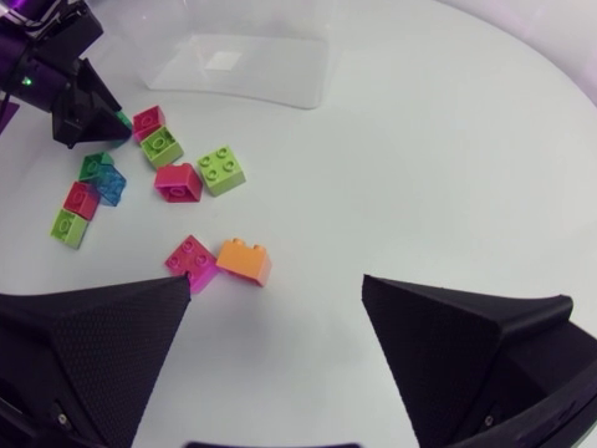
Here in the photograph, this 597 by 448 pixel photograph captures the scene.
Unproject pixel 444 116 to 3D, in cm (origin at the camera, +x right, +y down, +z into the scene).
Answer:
(16.5, -11.7, 26.9)

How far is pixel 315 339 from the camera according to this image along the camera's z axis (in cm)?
19.4

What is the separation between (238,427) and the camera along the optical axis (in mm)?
168

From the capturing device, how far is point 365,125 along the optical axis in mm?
263

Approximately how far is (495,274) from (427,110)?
0.608 feet

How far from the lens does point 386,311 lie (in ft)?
0.30

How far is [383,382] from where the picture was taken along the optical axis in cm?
17.9

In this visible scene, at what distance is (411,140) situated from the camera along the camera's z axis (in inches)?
10.10

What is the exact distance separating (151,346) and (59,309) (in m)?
0.04

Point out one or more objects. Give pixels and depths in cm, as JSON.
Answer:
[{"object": "magenta brick", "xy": [189, 259], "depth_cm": 19.8}, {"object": "orange brick", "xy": [244, 259], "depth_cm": 18.4}]

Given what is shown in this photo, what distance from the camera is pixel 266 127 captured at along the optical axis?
0.871ft

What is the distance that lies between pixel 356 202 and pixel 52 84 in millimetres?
306

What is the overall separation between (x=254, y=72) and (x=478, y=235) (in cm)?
29.6

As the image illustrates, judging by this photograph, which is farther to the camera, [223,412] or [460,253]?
[460,253]

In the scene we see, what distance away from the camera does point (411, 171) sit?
0.24 m

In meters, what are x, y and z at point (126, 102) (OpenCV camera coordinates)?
(-0.223, -0.157, 0.295)

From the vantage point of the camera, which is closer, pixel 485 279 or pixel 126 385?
pixel 126 385

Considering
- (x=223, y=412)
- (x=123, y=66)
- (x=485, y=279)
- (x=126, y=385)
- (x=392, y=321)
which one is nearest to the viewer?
(x=126, y=385)
